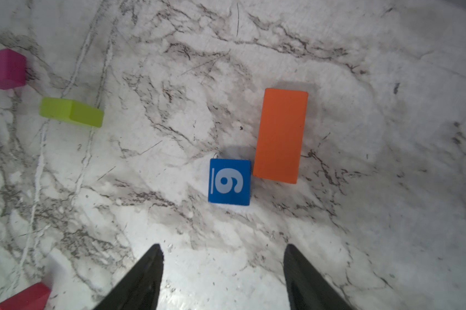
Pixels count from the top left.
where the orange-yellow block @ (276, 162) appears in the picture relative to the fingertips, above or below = above
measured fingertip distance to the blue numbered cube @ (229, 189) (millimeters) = 44
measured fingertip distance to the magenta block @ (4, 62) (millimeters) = 263
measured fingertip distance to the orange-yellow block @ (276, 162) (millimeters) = 65
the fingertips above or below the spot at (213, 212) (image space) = below
